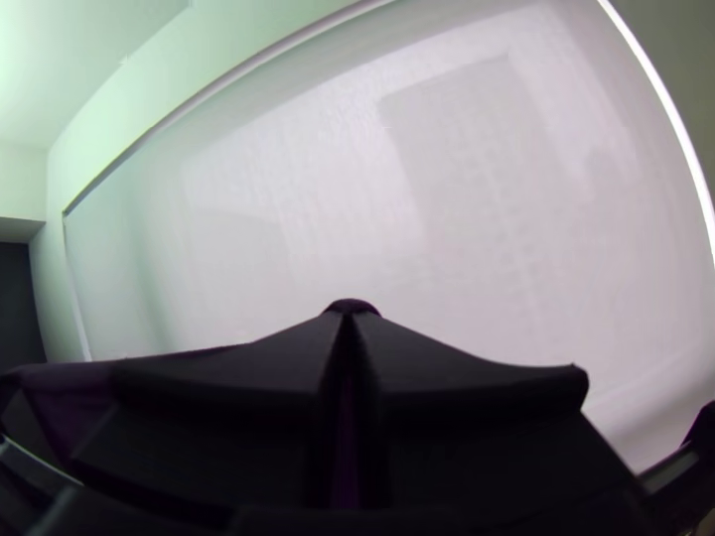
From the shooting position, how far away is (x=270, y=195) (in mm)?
702

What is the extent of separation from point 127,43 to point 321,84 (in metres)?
0.77

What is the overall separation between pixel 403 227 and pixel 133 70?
1.01m

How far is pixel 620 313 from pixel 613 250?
0.13 meters

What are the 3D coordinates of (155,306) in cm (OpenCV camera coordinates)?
(-55.1, 11.9, 81.7)

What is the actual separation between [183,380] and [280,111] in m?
0.75

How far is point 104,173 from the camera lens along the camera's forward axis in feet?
2.78

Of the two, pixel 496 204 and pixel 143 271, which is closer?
pixel 496 204

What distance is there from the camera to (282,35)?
66.1cm

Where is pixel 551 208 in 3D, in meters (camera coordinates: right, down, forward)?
(0.365, -0.101, 0.560)

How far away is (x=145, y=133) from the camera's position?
78.8cm

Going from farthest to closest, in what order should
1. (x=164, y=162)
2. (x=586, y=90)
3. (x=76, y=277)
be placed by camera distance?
1. (x=76, y=277)
2. (x=164, y=162)
3. (x=586, y=90)

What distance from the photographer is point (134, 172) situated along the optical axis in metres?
0.82

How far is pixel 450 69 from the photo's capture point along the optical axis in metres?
0.59

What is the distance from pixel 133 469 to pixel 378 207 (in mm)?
635

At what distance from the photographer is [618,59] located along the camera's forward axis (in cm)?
47.9

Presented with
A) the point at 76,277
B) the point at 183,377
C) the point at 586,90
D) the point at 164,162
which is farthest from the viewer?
the point at 76,277

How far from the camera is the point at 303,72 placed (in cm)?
66.5

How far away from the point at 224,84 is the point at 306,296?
1.824 feet

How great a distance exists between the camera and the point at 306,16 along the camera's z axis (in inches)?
25.35

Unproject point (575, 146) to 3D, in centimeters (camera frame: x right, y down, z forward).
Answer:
(42.8, -22.3, 53.5)

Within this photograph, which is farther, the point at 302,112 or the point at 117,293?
the point at 117,293

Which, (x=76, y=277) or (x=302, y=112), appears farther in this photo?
(x=76, y=277)
